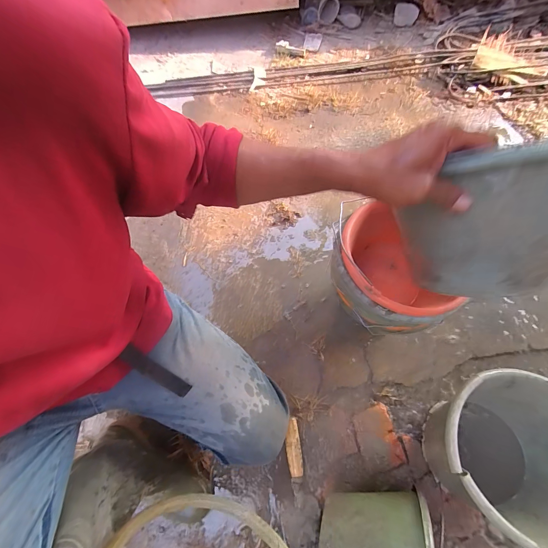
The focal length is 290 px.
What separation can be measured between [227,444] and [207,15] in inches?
56.86

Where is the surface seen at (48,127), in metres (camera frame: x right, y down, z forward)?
(-0.119, -0.077, 0.153)

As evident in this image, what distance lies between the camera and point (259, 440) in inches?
19.94

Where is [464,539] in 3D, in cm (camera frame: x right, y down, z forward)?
(39.3, 54.9, 60.2)

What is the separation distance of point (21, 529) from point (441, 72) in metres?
1.624

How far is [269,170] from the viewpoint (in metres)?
0.343

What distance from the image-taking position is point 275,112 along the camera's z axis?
1051 millimetres

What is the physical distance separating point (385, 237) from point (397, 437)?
0.457 m

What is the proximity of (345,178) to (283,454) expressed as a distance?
62.2 cm

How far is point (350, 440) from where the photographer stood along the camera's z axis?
66.4cm

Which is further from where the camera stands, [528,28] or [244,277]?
[528,28]

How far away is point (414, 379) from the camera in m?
0.722

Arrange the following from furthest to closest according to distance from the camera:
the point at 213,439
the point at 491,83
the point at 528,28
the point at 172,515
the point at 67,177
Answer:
the point at 528,28
the point at 491,83
the point at 172,515
the point at 213,439
the point at 67,177

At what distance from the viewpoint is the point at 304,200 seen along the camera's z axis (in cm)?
90.4

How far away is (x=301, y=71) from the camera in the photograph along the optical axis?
1.121 meters

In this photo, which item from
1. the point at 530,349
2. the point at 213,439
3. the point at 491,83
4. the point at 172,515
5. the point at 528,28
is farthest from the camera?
the point at 528,28

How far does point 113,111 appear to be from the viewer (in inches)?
7.30

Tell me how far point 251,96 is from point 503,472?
1278mm

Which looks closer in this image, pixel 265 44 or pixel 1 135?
pixel 1 135

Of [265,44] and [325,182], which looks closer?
[325,182]

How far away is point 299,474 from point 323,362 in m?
0.241

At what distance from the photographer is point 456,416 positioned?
0.500m

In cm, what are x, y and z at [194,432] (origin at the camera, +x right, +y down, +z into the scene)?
(-13.5, 26.8, 49.1)
